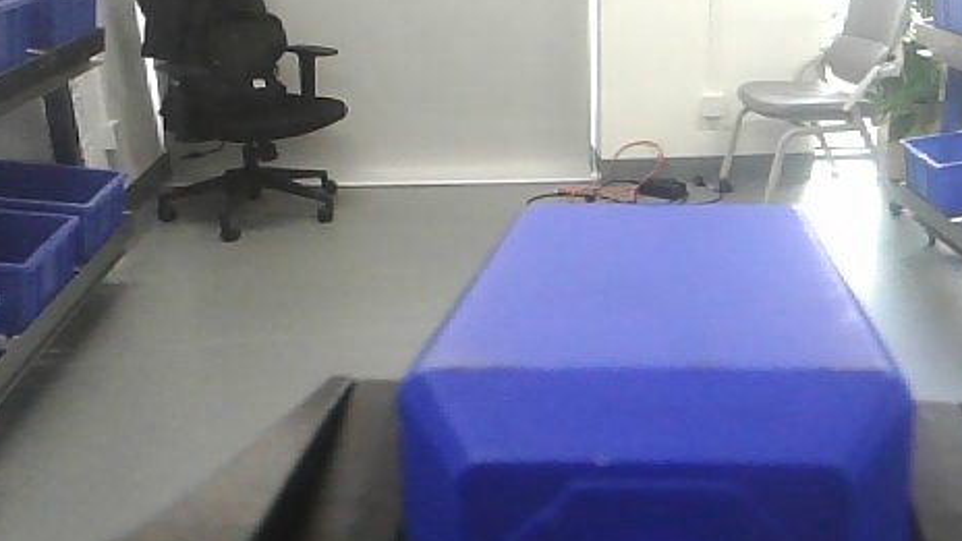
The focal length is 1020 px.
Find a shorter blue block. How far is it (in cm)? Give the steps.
Location: (654, 392)
Edges: (403, 492), (909, 492)
Size in the image = 909 - 403 = 506 px
Real size ≈ 3.9 cm
Distance = focal length × real size / size in the image = 1020 × 3.9 / 506 = 7.9 cm
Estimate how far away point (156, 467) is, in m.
2.02
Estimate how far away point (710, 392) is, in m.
0.08
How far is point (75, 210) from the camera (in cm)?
243.0
